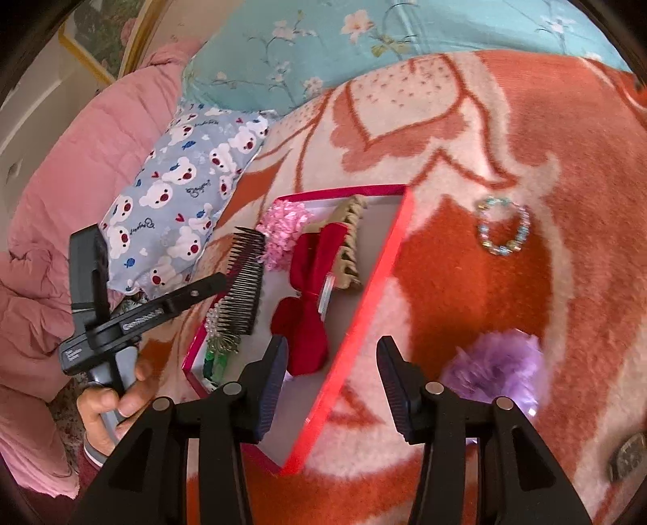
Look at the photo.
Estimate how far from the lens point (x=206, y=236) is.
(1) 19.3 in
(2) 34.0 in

1

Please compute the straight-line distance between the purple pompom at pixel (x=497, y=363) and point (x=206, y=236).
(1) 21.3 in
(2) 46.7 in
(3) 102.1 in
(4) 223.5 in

1

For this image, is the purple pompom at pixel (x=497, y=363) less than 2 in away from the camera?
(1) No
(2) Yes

1

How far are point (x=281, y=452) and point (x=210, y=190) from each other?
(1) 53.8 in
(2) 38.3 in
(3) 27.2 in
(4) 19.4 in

4

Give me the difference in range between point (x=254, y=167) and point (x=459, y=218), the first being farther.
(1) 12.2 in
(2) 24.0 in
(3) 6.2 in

1

